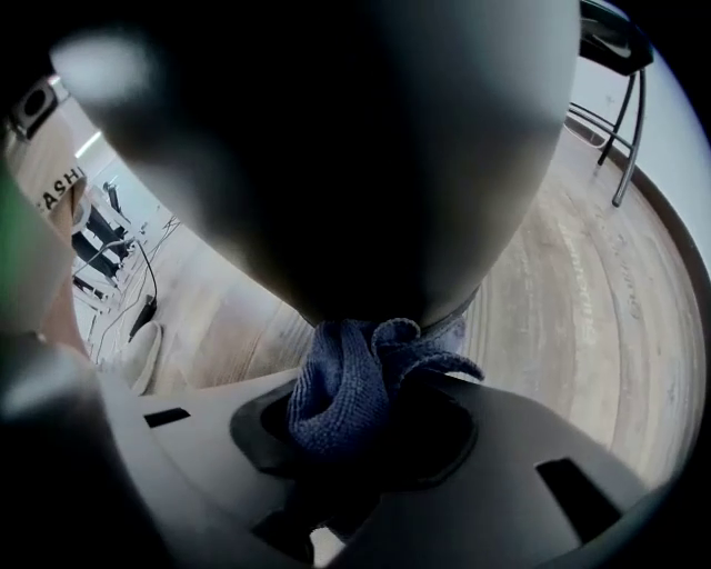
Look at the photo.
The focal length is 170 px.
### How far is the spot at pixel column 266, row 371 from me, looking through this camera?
142 millimetres

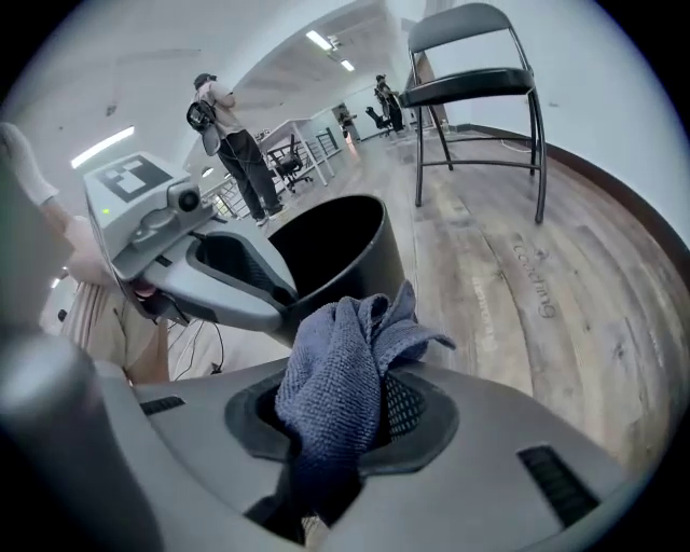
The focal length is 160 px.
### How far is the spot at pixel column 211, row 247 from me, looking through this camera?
117 millimetres

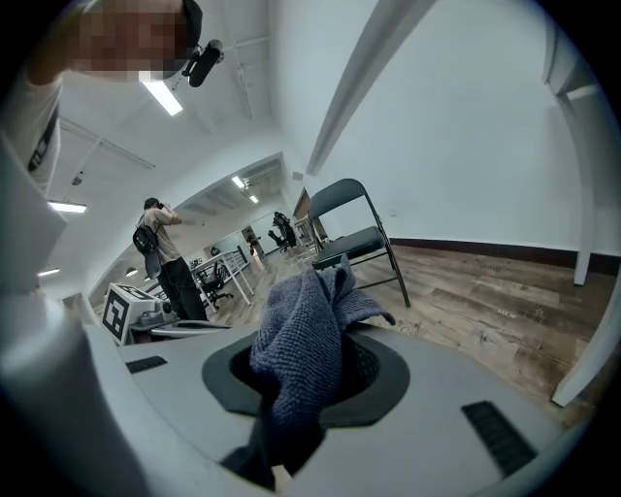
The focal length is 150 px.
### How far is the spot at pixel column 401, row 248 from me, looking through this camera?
1357 millimetres

